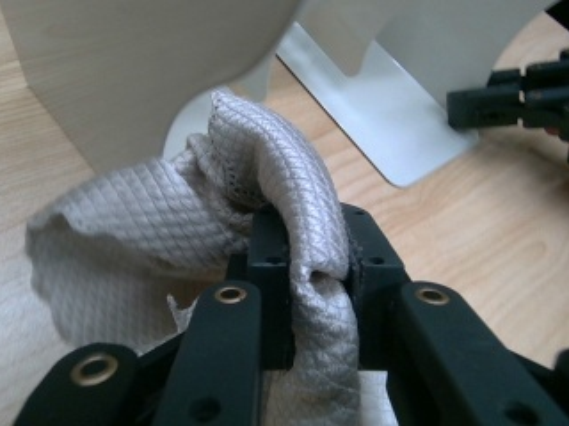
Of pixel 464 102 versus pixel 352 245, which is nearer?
pixel 352 245

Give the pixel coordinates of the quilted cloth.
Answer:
[249, 203]

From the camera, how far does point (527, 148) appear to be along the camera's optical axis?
27.2 centimetres

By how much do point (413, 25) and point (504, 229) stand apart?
140 millimetres

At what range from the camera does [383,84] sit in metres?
0.258

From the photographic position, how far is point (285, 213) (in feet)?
0.293

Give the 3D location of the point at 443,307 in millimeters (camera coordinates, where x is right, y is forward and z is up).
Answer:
(28, 69, -17)

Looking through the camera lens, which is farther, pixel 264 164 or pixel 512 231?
pixel 512 231

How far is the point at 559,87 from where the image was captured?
0.785 feet

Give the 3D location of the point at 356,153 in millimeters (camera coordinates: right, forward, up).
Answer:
(40, 218, 33)

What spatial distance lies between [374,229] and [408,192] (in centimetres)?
13.0

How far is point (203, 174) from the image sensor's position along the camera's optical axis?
11.4 cm

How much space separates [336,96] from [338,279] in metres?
0.177

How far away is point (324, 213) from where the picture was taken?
0.085 m

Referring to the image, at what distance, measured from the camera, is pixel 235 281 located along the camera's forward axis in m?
0.076

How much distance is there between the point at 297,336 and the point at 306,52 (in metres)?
0.214

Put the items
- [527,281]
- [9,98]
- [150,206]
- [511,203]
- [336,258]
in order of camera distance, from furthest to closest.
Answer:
[511,203], [527,281], [9,98], [150,206], [336,258]

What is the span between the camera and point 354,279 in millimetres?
83
